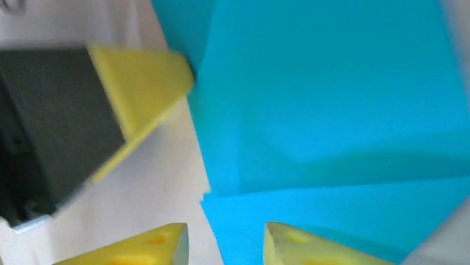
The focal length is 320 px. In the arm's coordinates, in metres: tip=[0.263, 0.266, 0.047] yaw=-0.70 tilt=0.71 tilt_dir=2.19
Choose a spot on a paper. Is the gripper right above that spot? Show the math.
Paper: pixel (329, 76)
Going straight down, the gripper lands at: (286, 193)
Error right in the image ≈ 0.013 m
Error up in the image ≈ 0.045 m
Image right, in the arm's axes = (cos(yaw), sin(yaw)) = (cos(-0.70), sin(-0.70)) = (0.765, -0.644)
Image up, in the arm's axes = (-sin(yaw), cos(yaw)) = (0.644, 0.765)
Move = error right × image right + error up × image up = 0.013 × (0.765, -0.644) + 0.045 × (0.644, 0.765) = (0.039, 0.026) m
Target = tip + move = (0.263, 0.266) + (0.039, 0.026) = (0.302, 0.292) m
Distance to move = √(0.039² + 0.026²) = 0.047 m
Lined up (within 0.02 m)? 0.047 ≥ 0.02, so no
